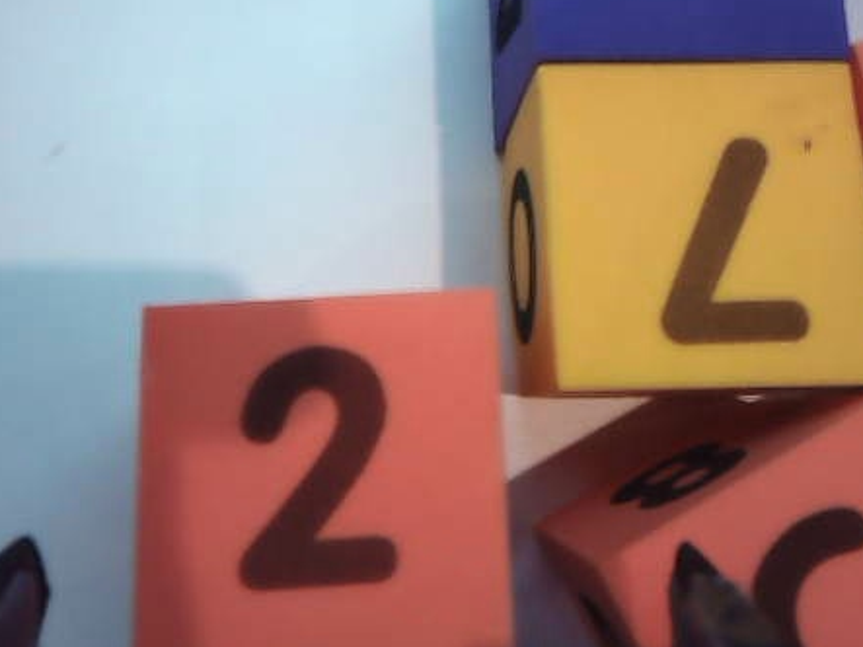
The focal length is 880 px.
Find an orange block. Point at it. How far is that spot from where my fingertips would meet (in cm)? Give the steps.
Where the fingertips would meet: pixel (352, 575), depth ≈ 9.5 cm
Orange block: pixel (326, 538), depth ≈ 11.8 cm
Forward = object depth - fingertip depth = 11.8 - 9.5 = 2.3 cm
Right of the fingertips ≈ -0.6 cm
Down from the fingertips ≈ 0.4 cm
Total distance = √(forward² + right² + down²) = √(2.3² + (-0.6)² + 0.4²) = 2.4 cm
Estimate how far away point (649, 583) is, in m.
0.119
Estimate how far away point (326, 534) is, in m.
0.118
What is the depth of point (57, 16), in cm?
18.5
